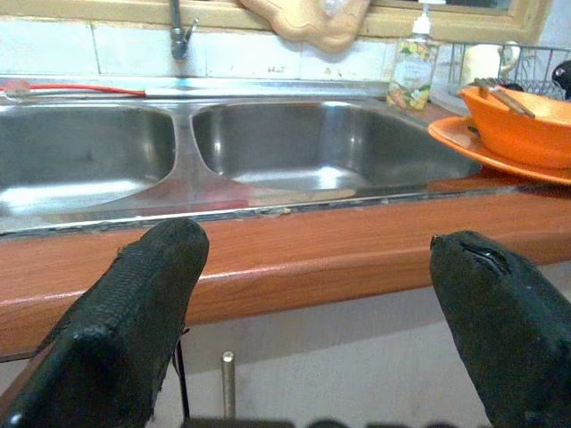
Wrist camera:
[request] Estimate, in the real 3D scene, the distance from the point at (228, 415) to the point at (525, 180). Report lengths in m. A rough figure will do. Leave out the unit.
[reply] 0.36
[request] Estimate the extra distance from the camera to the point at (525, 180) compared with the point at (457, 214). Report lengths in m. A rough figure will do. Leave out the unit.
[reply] 0.06
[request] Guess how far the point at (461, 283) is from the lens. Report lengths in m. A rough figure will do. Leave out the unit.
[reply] 0.08
